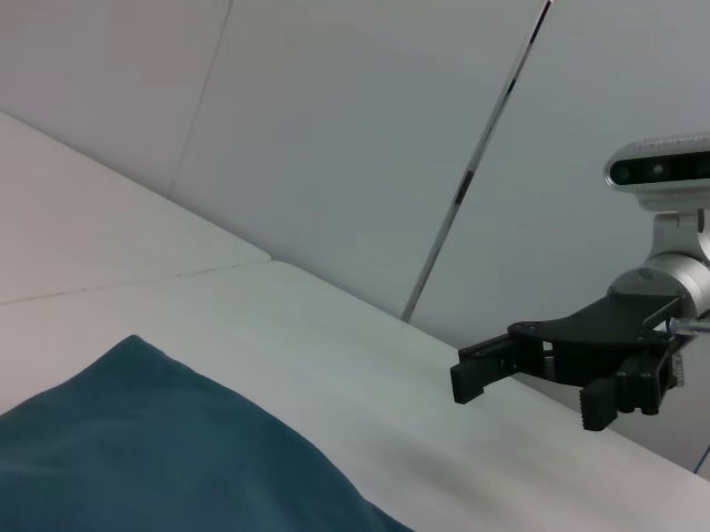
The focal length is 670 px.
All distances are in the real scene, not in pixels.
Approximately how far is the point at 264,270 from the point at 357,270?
0.12 m

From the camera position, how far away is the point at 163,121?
36.49 inches

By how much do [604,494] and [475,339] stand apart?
266 mm

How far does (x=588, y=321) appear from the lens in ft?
1.32

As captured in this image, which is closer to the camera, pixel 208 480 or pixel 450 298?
pixel 208 480

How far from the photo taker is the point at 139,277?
25.05 inches

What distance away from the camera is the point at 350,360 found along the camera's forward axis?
2.100 ft

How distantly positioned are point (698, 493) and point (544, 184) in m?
0.35

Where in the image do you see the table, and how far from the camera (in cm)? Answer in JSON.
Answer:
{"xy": [366, 388], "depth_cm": 59.6}

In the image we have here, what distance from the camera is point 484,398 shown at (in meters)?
0.68

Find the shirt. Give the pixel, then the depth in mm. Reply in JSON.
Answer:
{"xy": [168, 442], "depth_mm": 400}

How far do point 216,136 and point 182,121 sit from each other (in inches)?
2.22

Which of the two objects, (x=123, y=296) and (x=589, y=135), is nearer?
(x=123, y=296)

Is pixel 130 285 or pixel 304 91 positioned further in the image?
pixel 304 91

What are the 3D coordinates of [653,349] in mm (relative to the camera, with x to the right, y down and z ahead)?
(158, 41, 352)

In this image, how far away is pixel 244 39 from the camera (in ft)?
2.82

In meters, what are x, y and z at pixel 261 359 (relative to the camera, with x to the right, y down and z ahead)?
(-0.072, 0.075, 0.566)

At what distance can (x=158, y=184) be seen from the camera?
3.109ft

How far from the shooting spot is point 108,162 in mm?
970
